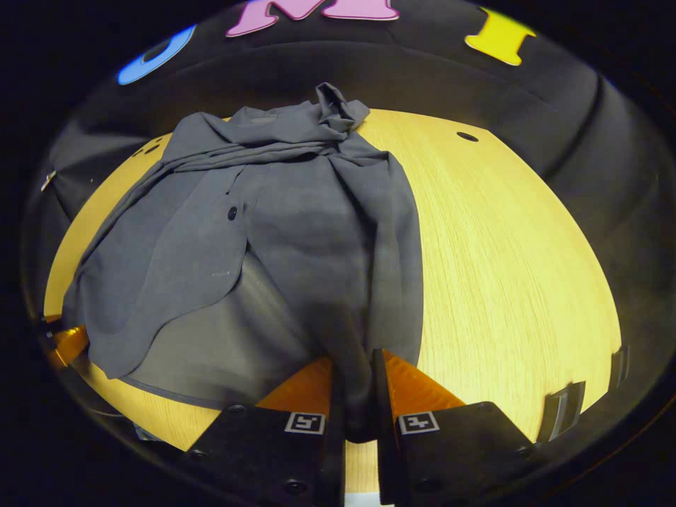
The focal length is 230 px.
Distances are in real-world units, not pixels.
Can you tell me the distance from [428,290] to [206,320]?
0.611 ft

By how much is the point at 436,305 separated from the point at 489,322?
55mm

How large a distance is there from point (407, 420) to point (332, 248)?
15.6 cm

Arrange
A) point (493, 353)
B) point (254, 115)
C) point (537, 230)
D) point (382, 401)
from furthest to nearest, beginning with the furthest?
point (254, 115) → point (537, 230) → point (493, 353) → point (382, 401)

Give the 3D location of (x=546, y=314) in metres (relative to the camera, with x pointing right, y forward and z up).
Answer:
(0.214, 0.152, -0.071)

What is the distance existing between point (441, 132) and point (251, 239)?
480 mm

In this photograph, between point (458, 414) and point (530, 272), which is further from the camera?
point (530, 272)

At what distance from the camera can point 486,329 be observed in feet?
0.500

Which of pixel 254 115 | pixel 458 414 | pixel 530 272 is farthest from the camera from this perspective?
pixel 254 115

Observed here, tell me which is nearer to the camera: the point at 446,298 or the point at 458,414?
the point at 458,414

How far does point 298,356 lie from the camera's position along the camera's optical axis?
14.0 cm

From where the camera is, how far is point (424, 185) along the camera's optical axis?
0.883 ft

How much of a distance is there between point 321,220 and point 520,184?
37.4 cm

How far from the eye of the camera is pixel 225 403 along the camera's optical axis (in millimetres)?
111

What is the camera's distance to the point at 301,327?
15.2cm

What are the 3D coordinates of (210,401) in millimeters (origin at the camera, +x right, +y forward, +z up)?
(-97, 110, -119)

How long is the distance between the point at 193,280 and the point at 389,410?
7.30 inches

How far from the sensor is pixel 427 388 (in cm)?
8.8

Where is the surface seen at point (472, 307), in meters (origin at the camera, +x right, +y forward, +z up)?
(0.116, 0.167, -0.053)

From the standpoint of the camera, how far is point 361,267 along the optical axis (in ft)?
0.598

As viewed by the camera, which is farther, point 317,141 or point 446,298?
point 317,141

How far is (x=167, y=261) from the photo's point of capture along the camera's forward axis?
0.596 ft

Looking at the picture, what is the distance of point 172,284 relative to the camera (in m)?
0.167
